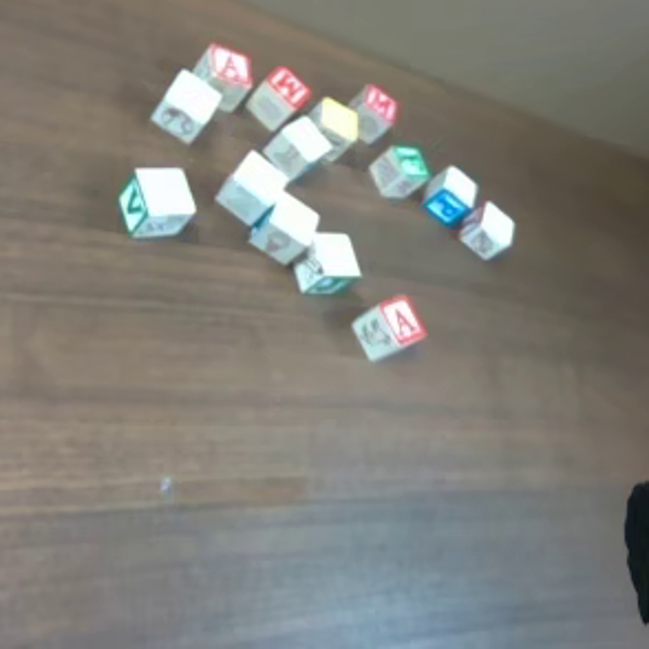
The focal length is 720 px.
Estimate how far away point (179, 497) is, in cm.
36.0
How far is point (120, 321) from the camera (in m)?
0.388
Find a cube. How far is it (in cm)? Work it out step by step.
Position in the image: (155, 204)
Edge pixels: (120, 203), (193, 203)
Size in pixels = 193 − 120 = 73 px
Actual size ≈ 4.2 cm
Distance = focal length × actual size ÷ size in pixels = 720 × 4.2 ÷ 73 = 41.4 cm
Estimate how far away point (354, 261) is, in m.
0.468
